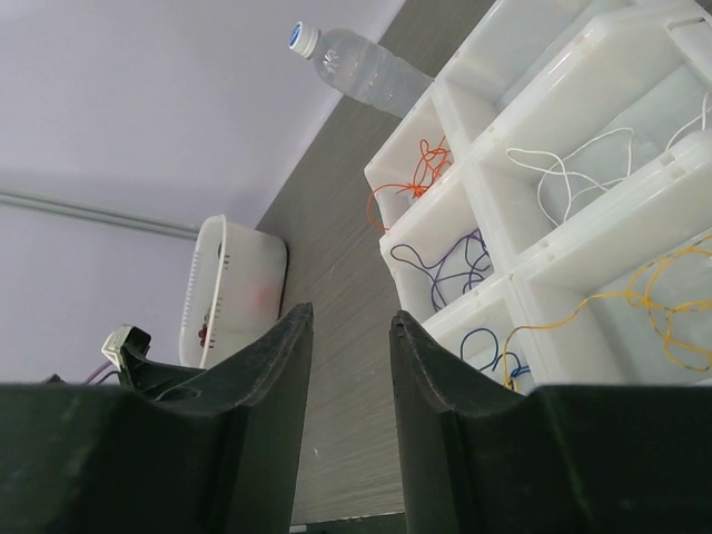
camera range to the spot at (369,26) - 0.757 m
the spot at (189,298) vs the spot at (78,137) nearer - the spot at (78,137)
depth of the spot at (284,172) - 1.053 m
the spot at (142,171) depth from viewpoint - 0.997 m
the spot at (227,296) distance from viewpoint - 0.828 m
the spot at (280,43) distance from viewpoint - 0.767 m
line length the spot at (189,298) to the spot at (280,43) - 0.612 m
